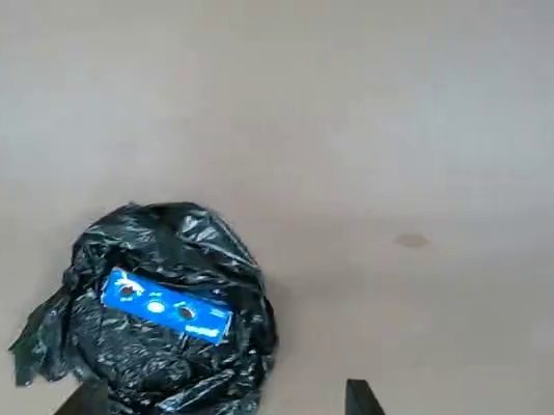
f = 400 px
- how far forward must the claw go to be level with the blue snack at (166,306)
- 39.6 cm
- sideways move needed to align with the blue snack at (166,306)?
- 11.6 cm to the left
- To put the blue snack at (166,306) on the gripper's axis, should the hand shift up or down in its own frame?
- down
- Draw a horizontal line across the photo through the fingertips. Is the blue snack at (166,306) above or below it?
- above
